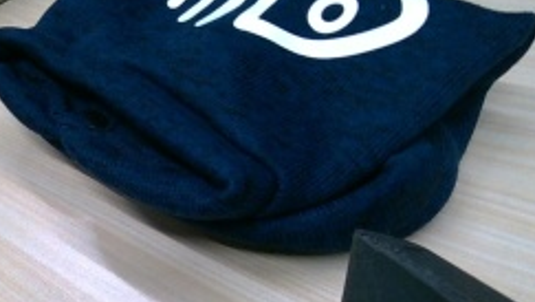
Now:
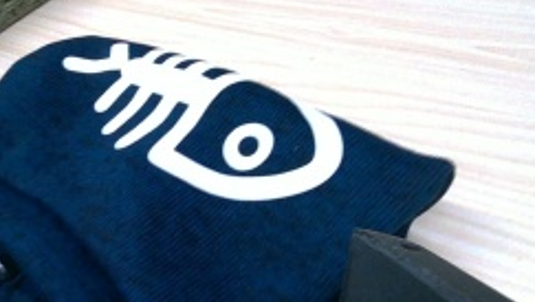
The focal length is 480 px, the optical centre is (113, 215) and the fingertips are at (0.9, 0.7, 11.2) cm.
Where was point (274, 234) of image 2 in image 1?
[363, 83]
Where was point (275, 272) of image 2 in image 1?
[368, 111]
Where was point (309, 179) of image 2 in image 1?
[396, 33]
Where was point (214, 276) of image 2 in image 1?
[307, 117]
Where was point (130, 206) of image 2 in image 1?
[223, 55]
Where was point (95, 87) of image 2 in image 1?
out of view
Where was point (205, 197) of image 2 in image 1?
[292, 56]
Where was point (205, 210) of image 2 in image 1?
[293, 66]
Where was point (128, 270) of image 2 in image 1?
[226, 104]
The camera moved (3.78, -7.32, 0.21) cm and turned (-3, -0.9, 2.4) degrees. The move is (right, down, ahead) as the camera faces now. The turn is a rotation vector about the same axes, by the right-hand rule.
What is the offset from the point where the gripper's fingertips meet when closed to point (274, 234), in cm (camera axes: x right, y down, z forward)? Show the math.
In image 1: (363, 83)
Lens distortion: small
With the camera's turn undone = (363, 83) rotated by (3, 0.9, -2.4) degrees = (370, 43)
Disparity in y = 43 - 234 = -191 px
Pixels from centre = 43 - 215 = -172 px
Depth = (focal length * move down - pixels from centre * move ahead) / disparity = (480 * (-7.32) - (-172) * 0.21) / (-191) = (-3513.6 - (-36.12)) / (-191) = -3477.48 / (-191) = 18.2 cm
Right of the camera = (x - centre x) * depth / focal length = (274 - 113) * 18.2 / 480 = 6.1 cm
Down from the camera = (y - centre y) * depth / focal length = (234 - 215) * 18.2 / 480 = 0.7 cm
Offset = (right, down, depth) - fingertips = (6.1, 0.7, 18.2) - (0.9, 0.7, 11.2) = (5.2, 0.0, 7.0) cm
Between the fingers? no
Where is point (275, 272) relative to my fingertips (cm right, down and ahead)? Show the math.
In image 1: (368, 111)
Lens distortion: small
With the camera's turn undone = (368, 111) rotated by (3, 0.9, -2.4) degrees = (376, 72)
Disparity in y = 72 - 272 = -200 px
Pixels from centre = 72 - 215 = -143 px
Depth = (focal length * move down - pixels from centre * move ahead) / disparity = (480 * (-7.32) - (-143) * 0.21) / (-200) = (-3513.6 - (-30.03)) / (-200) = -3483.57 / (-200) = 17.4 cm
Right of the camera = (x - centre x) * depth / focal length = (275 - 113) * 17.4 / 480 = 5.9 cm
Down from the camera = (y - centre y) * depth / focal length = (272 - 215) * 17.4 / 480 = 2.1 cm
Offset = (right, down, depth) - fingertips = (5.9, 2.1, 17.4) - (0.9, 0.7, 11.2) = (5.0, 1.4, 6.2) cm
Between the fingers? no
